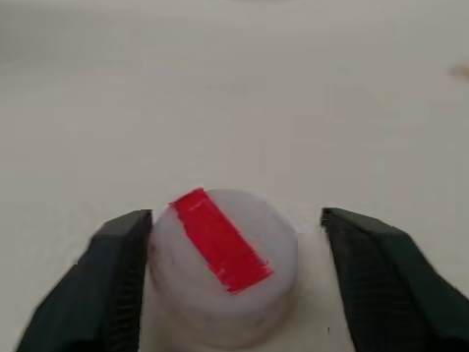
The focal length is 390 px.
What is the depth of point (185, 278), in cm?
8.9
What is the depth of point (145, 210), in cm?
10.0
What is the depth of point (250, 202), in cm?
9.7
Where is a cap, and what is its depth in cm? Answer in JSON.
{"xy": [223, 260], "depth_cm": 8.8}
